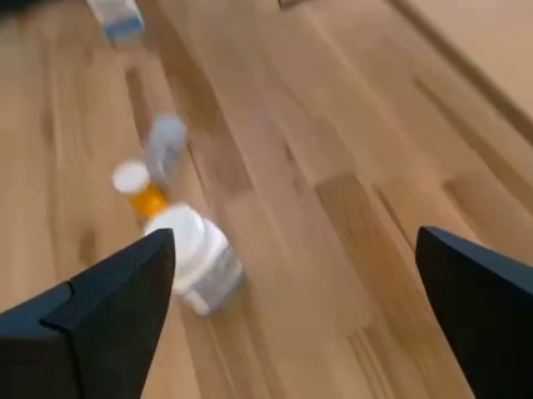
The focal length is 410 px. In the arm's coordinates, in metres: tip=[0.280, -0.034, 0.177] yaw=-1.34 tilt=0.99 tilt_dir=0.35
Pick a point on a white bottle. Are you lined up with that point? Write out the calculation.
White bottle: at (195, 257)
Where the gripper would land if lowered straight down: (332, 372)
Gap right in the image ≈ -0.072 m
Gap up in the image ≈ 0.051 m
Image right, in the arm's axes = (cos(yaw), sin(yaw)) = (cos(-1.34), sin(-1.34)) = (0.229, -0.973)
Image up, in the arm's axes = (-sin(yaw), cos(yaw)) = (0.973, 0.229)
Move = gap right * image right + gap up * image up = -0.072 * (0.229, -0.973) + 0.051 * (0.973, 0.229) = (0.033, 0.082) m
New position = tip + move = (0.280, -0.034) + (0.033, 0.082) = (0.313, 0.048) m
Length of the move = sqrt(0.033^2 + 0.082^2) = 0.088 m
Lined up (within 0.02 m)? 0.088 >= 0.02, so no
